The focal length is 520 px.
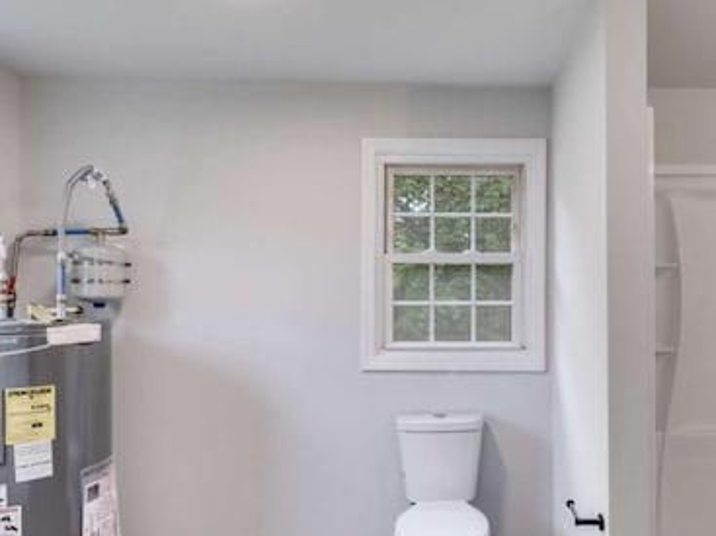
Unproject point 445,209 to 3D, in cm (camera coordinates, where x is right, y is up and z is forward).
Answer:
(43, 27, 238)

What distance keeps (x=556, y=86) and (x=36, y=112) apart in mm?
2259

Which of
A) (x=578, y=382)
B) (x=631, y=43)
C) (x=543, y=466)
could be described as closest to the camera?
(x=631, y=43)

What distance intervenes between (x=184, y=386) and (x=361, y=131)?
1372mm

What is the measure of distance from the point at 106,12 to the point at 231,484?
1.87 meters

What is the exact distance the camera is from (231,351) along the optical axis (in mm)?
2371

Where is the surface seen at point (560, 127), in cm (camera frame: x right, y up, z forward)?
(85, 58, 204)

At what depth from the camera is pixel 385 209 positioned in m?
2.36

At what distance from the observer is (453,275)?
2360mm

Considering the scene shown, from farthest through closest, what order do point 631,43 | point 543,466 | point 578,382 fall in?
point 543,466 → point 578,382 → point 631,43

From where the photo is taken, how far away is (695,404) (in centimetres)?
205

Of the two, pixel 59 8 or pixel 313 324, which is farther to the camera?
pixel 313 324

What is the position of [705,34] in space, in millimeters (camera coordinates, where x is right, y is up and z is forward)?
(1253, 843, 1715)

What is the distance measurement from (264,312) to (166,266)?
1.53 feet

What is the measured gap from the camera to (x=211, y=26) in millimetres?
1936

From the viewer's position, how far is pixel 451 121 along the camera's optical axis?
2304 millimetres

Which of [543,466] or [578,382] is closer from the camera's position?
[578,382]

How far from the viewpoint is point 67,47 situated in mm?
2204

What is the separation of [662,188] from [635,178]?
36.3 inches

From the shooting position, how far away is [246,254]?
7.81 ft

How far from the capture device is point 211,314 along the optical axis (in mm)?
2386

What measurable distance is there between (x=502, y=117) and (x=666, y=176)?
773 millimetres

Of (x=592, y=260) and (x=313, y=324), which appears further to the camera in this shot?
(x=313, y=324)
